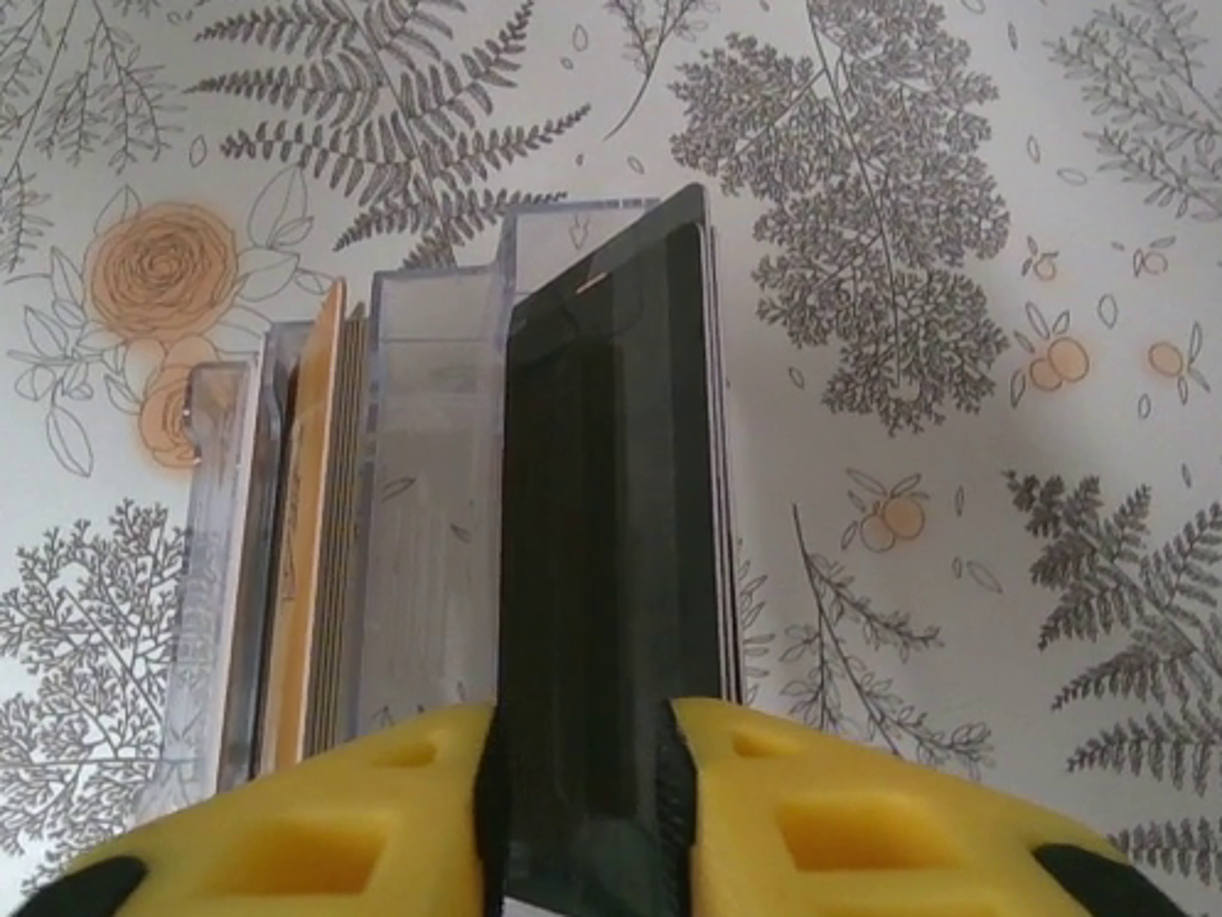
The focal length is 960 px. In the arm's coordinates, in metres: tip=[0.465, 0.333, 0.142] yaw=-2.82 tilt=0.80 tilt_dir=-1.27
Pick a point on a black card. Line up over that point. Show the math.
Black card: pixel (603, 505)
Where the gripper would land: (578, 744)
Gap right in the picture ≈ 0.003 m
Gap up in the picture ≈ 0.029 m
Picture right, in the arm's axes = (cos(yaw), sin(yaw)) = (cos(-2.82), sin(-2.82)) = (-0.949, -0.316)
Picture up, in the arm's axes = (-sin(yaw), cos(yaw)) = (0.316, -0.949)
Move = gap right × picture right + gap up × picture up = 0.003 × (-0.949, -0.316) + 0.029 × (0.316, -0.949) = (0.006, -0.028) m
Target = tip + move = (0.465, 0.333) + (0.006, -0.028) = (0.471, 0.305) m
Distance to move = √(0.006² + (-0.028)²) = 0.029 m
Lined up before moving (within 0.02 m)? 0.029 ≥ 0.02, so no
